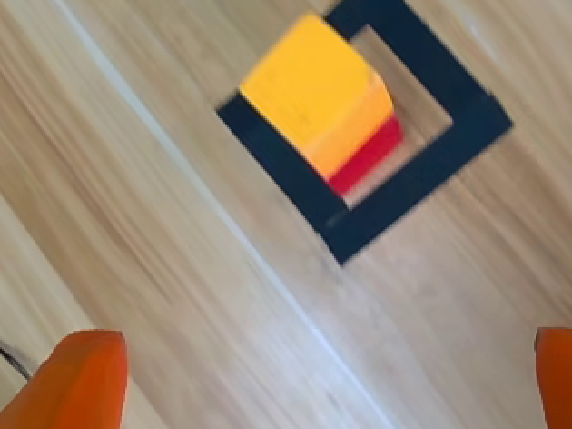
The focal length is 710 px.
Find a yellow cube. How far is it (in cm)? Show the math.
Position in the image: (315, 89)
Endpoints: (274, 48), (366, 140)
Span in pixels = sqrt((366 - 274)**2 + (140 - 48)**2) = 130 px
Physical span ~ 5.1 cm
Distance from the camera = focal length * physical span / span in pixels = 710 * 5.1 / 130 = 27.9 cm
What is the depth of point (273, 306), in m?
0.348
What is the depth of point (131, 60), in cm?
36.5
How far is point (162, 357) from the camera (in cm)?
36.1
